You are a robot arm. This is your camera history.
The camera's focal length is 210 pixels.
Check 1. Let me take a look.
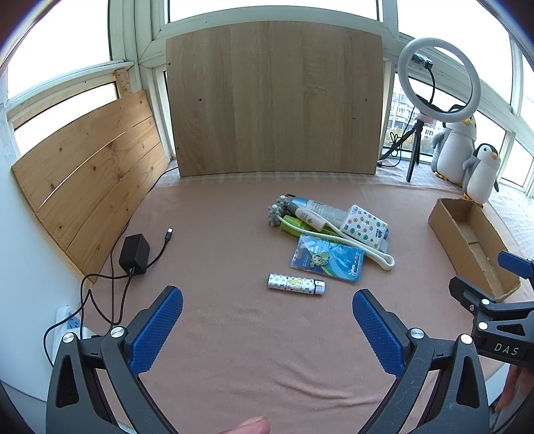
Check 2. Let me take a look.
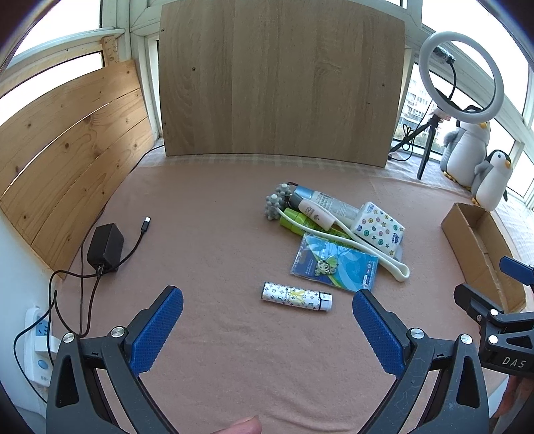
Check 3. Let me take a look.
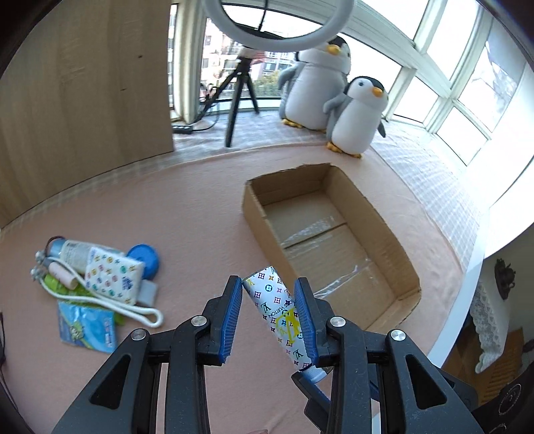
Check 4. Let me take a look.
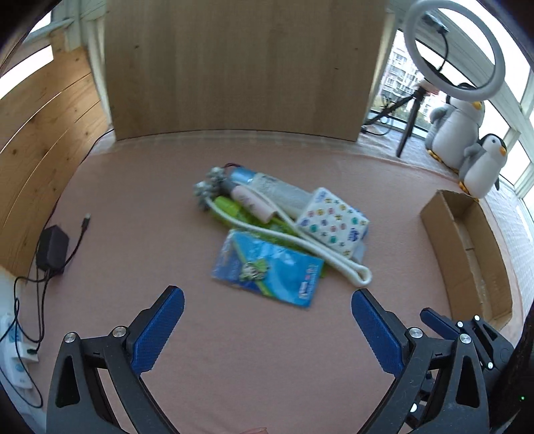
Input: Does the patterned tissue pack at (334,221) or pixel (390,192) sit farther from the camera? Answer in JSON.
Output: {"value": "pixel (390,192)"}
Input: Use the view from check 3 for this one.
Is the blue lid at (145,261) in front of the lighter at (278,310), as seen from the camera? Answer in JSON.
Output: {"value": false}
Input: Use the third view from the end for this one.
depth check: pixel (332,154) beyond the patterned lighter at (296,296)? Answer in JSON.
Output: {"value": true}
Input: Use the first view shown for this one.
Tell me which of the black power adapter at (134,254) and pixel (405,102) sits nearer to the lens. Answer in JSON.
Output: {"value": "black power adapter at (134,254)"}
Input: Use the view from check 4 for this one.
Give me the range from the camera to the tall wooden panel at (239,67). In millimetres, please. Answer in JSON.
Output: {"value_mm": 277}
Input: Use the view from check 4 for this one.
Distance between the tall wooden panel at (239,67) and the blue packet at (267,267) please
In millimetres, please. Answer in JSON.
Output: {"value_mm": 331}
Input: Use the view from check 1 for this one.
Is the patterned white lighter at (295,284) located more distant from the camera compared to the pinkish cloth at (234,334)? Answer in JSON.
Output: {"value": true}
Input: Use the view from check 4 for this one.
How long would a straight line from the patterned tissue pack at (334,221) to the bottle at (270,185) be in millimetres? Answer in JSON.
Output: {"value_mm": 90}
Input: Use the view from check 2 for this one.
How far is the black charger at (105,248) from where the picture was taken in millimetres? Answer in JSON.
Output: {"value_mm": 213}
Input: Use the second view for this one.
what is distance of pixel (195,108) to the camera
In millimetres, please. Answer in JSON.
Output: {"value_mm": 372}
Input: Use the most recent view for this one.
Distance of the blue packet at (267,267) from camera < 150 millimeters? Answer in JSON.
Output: {"value": false}
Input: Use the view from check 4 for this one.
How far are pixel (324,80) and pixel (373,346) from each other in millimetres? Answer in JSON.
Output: {"value_mm": 397}
